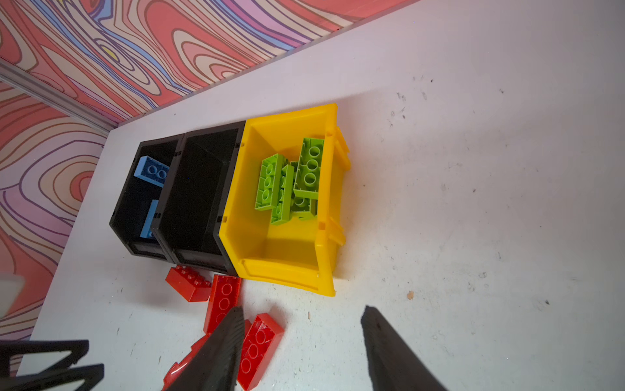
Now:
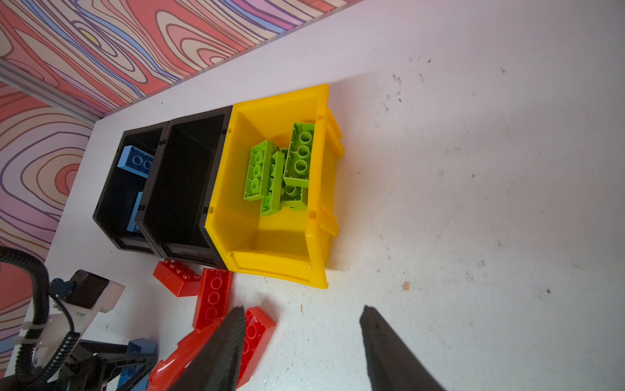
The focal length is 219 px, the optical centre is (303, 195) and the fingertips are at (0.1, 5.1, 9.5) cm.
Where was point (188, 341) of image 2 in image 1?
[200, 345]
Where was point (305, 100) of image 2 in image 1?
[314, 117]
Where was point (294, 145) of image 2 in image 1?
[304, 159]
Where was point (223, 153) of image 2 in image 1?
[236, 166]
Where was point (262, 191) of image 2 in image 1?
[273, 202]
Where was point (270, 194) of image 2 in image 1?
[280, 204]
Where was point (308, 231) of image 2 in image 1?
[317, 241]
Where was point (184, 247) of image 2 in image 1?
[196, 254]
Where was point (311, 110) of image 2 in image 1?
[320, 127]
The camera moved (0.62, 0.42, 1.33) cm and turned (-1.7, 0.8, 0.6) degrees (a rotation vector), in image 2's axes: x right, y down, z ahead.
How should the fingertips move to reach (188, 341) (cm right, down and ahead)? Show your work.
In image 1: (200, 345)
Lens distortion: small
Without the rotation = (200, 345) rotated by (1.7, -0.8, -0.6) degrees = (200, 338)
Shift in x = 200 - 188 = 12 px
Pixels from centre = 200 - 303 = -103 px
Depth = (focal length * move right - pixels from centre * move ahead) / shift = (219 * 0.62 - (-103) * 1.33) / 12 = (135.78 - (-136.99)) / 12 = 272.77 / 12 = 22.7 cm
Right of the camera ≈ -11.9 cm
Down from the camera ≈ 14.1 cm
From the fingertips = (right, down, depth) - fingertips = (-11.9, 14.1, 22.7) - (0.1, 5.1, 9.5) = (-12.0, 9.0, 13.2) cm
Is that point where the fingertips would close? no
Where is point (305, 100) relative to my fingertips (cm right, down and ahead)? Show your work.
In image 1: (314, 117)
Lens distortion: small, but non-square pixels can throw off triangulation
Depth by eye ≈ 23.2 cm
Right of the camera ≈ 0.1 cm
Down from the camera ≈ -9.4 cm
From the fingertips = (right, down, depth) - fingertips = (0.1, -9.4, 23.2) - (0.1, 5.1, 9.5) = (0.0, -14.5, 13.7) cm
Is that point where the fingertips would close? no
